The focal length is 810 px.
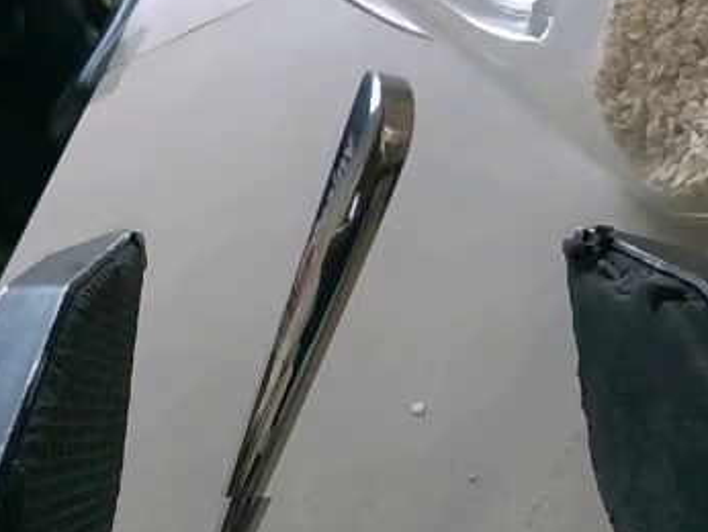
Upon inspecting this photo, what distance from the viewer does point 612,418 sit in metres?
0.090

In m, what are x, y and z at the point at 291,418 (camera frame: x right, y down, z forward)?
(-0.007, 0.018, 0.097)

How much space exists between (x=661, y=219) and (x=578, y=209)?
0.021 meters

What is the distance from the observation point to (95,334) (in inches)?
3.05

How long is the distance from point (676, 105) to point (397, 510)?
0.108m

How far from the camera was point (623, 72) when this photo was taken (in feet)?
0.574

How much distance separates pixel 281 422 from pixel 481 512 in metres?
0.094

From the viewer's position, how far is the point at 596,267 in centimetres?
9.6

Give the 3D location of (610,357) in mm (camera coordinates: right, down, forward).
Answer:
(27, 10, 91)

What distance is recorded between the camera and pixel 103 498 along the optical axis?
81mm

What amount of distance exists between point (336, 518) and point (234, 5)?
0.315 meters

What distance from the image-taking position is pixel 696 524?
0.072 m

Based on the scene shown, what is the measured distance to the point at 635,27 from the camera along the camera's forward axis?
6.79 inches

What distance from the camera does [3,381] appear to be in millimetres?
63

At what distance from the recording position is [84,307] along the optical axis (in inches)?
2.92

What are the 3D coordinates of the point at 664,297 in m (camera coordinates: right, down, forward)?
(0.029, 0.003, 0.081)

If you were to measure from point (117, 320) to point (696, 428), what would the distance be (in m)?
0.056
